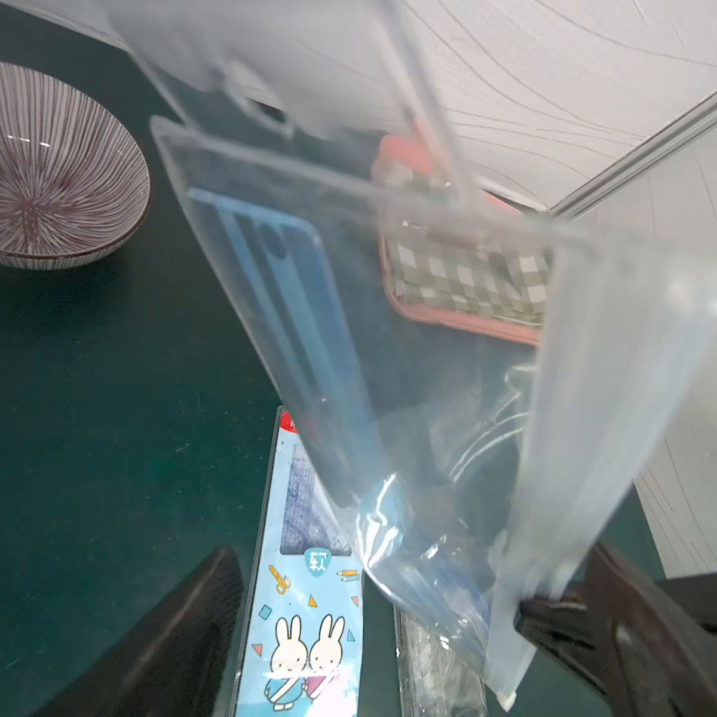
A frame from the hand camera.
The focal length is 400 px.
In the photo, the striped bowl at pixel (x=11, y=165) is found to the left of the gripper.
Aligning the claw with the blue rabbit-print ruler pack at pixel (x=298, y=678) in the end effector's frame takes 0.071 m to the left and 0.205 m down.
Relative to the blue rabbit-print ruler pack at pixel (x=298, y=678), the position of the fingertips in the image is higher.
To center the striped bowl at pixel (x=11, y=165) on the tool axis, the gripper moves 0.235 m to the left and 0.070 m up.
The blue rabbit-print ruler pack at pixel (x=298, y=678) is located 0.230 m from the end effector's fingertips.
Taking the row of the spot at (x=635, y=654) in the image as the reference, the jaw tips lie above it.
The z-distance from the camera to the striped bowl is 0.238 m.
